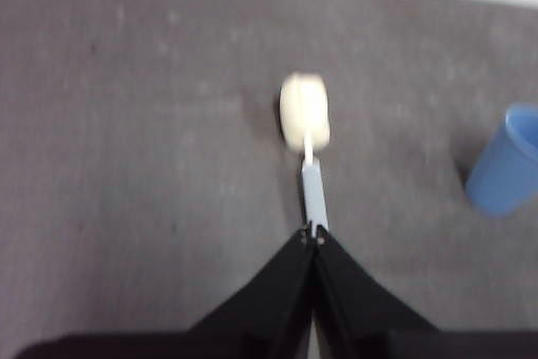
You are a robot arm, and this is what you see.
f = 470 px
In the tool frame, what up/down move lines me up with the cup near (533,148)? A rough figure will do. For the arm to point straight at the cup near (533,148), its up/down shift in the gripper frame is 0.10 metres down.
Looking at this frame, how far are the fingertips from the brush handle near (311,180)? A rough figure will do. The Euclidean distance from the gripper fingertips to the brush handle near (311,180) is 0.33 metres.
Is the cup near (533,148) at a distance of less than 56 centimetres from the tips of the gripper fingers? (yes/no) Yes
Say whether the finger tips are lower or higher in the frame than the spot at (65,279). In the frame, the finger tips appear higher than the spot at (65,279).
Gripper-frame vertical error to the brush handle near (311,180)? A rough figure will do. The up/down offset of the brush handle near (311,180) from the tool axis, in the gripper's own frame, is 0.12 metres down.
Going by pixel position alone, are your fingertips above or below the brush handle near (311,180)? In the shot, the fingertips are below the brush handle near (311,180).
